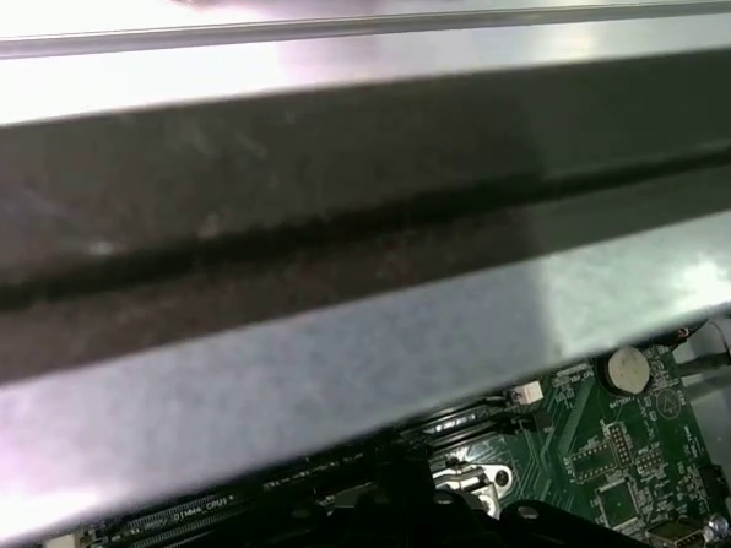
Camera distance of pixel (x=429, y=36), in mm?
around 238mm
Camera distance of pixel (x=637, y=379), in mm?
around 196mm
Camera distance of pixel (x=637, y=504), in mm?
around 190mm
